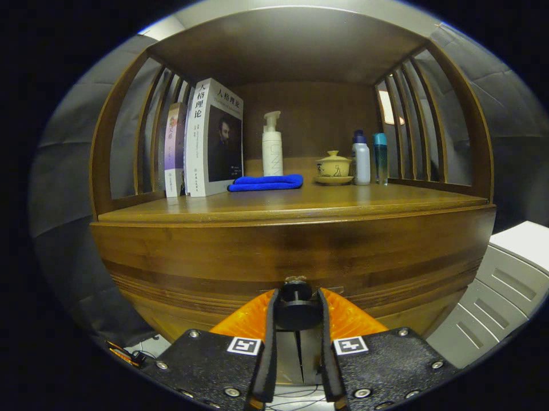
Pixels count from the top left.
Is the spot at (222, 222) nearer the camera than the spot at (323, 87), or is it the reverse? Reply in plain English.

Between the spot at (323, 87) and the spot at (222, 222), the nearer to the camera turns out to be the spot at (222, 222).

Is the spot at (235, 289) farther from the camera than the spot at (287, 174), or is it the other way around? Reply in plain English.

Between the spot at (235, 289) and the spot at (287, 174), the more distant from the lens is the spot at (287, 174).

Report the point-to-point distance between the spot at (385, 281) and the spot at (393, 169). Reply in plain English.

Measured point to point, the spot at (385, 281) and the spot at (393, 169) are 0.395 m apart.

how far away is the spot at (273, 227) from the camera in this shot
Reply in plain English.

The spot at (273, 227) appears at a camera distance of 0.147 m.

From the camera, how far is the spot at (385, 281)? Reply in plain English.

The spot at (385, 281) appears at a camera distance of 0.141 m.

